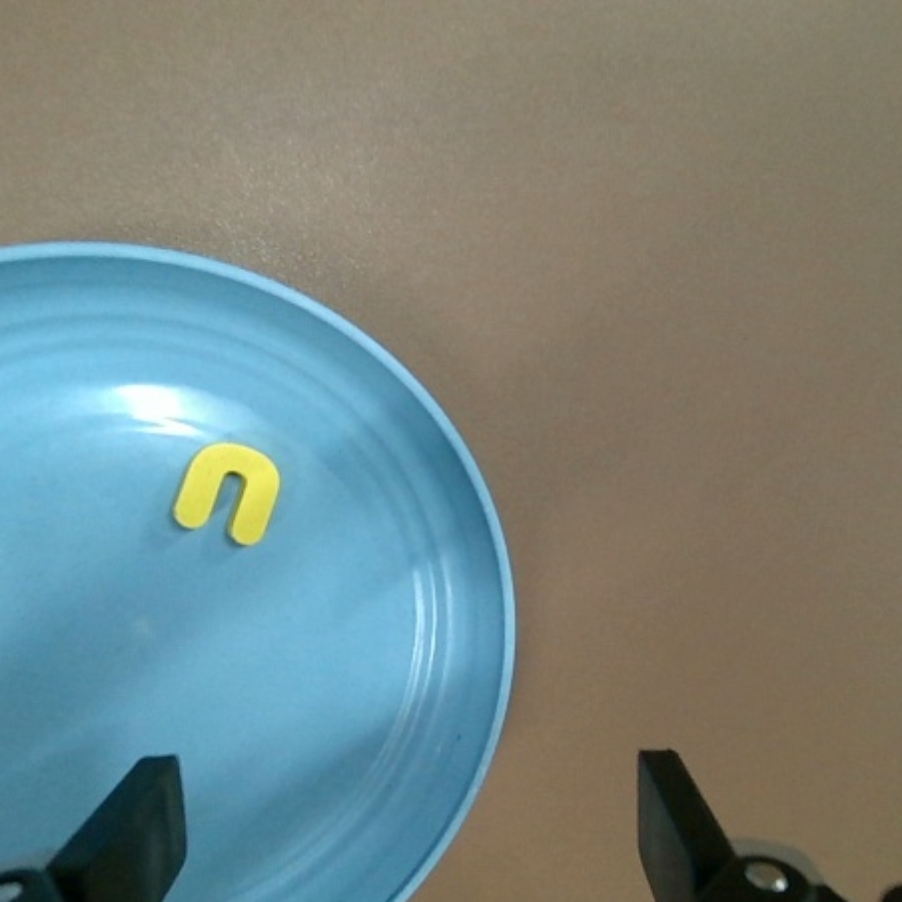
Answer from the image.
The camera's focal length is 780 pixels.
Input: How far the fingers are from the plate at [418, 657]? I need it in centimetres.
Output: 5.6 cm
